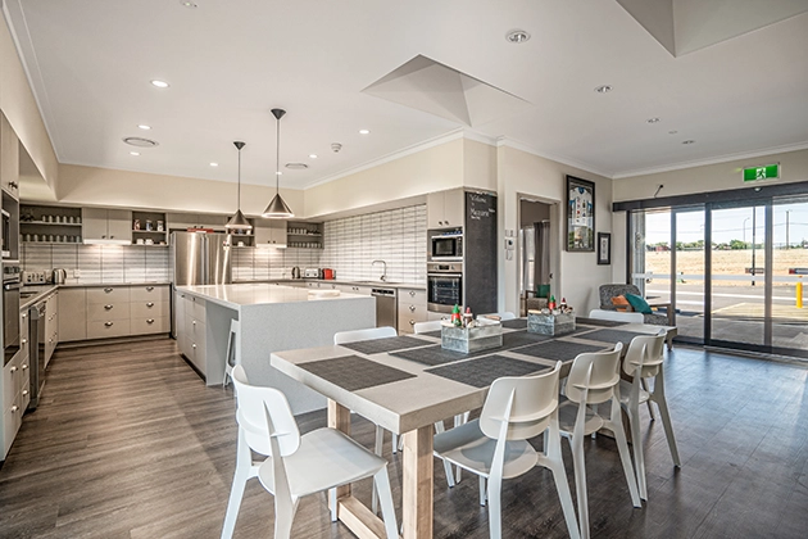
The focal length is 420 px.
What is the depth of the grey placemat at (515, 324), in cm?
322.9
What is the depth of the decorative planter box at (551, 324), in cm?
284.2
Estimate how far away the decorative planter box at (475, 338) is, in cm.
226.6
